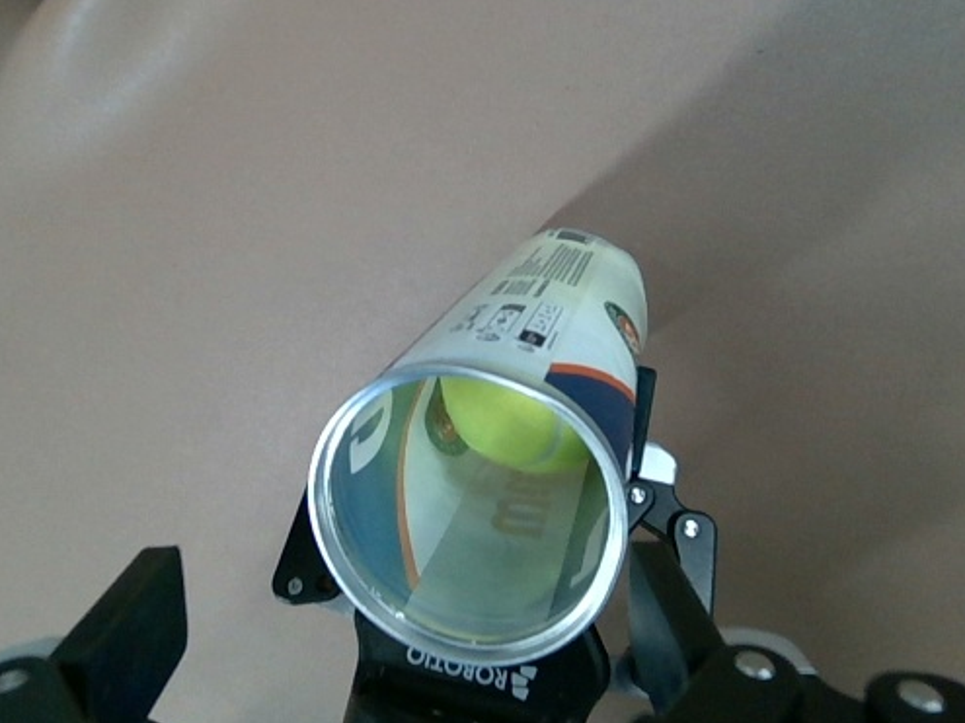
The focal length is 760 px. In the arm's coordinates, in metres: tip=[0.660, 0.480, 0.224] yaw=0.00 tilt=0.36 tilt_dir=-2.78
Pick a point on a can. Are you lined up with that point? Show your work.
Can: at (472, 513)
Going straight down, the gripper lands at: (487, 440)
Error right in the picture ≈ 0.002 m
Error up in the picture ≈ -0.012 m
Picture right, in the arm's axes = (cos(yaw), sin(yaw)) = (cos(0.00), sin(0.00)) = (1.000, 0.000)
Picture up, in the arm's axes = (-sin(yaw), cos(yaw)) = (0.000, 1.000)
Move = error right * picture right + error up * picture up = 0.002 * (1.000, 0.000) + (-0.012) * (0.000, 1.000) = (0.002, -0.012) m
New position = tip + move = (0.660, 0.480) + (0.002, -0.012) = (0.662, 0.468) m
Distance to move = sqrt(0.002^2 + (-0.012)^2) = 0.012 m
Lined up (within 0.02 m)? 0.012 < 0.02, so yes
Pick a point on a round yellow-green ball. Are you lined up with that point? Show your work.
Round yellow-green ball: at (501, 416)
Going straight down, the gripper lands at: (487, 440)
Error right in the picture ≈ 0.004 m
Error up in the picture ≈ 0.008 m
Picture right, in the arm's axes = (cos(yaw), sin(yaw)) = (cos(0.00), sin(0.00)) = (1.000, 0.000)
Picture up, in the arm's axes = (-sin(yaw), cos(yaw)) = (0.000, 1.000)
Move = error right * picture right + error up * picture up = 0.004 * (1.000, 0.000) + 0.008 * (0.000, 1.000) = (0.004, 0.008) m
New position = tip + move = (0.660, 0.480) + (0.004, 0.008) = (0.664, 0.488) m
Distance to move = sqrt(0.004^2 + 0.008^2) = 0.009 m
Lined up (within 0.02 m)? 0.009 < 0.02, so yes
